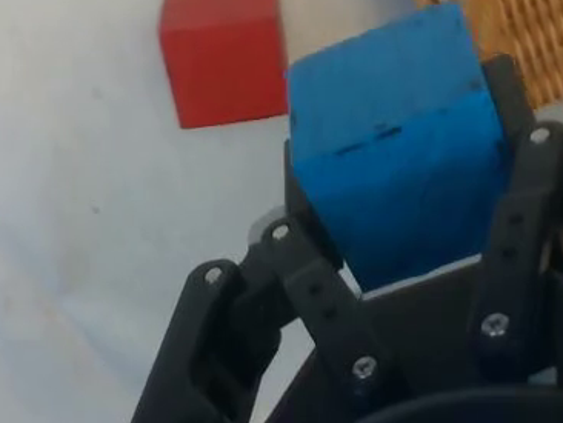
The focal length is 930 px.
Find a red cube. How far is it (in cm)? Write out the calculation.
Pixel: (223, 49)
Opposite edges: (166, 57), (281, 41)
Size in pixels = √((281 − 166)² + (57 − 41)²) = 116 px
True size ≈ 4.9 cm
Depth = focal length × true size ÷ size in pixels = 930 × 4.9 ÷ 116 = 39.3 cm
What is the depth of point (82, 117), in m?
0.466
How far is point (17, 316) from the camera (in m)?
0.548
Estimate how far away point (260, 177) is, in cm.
49.0
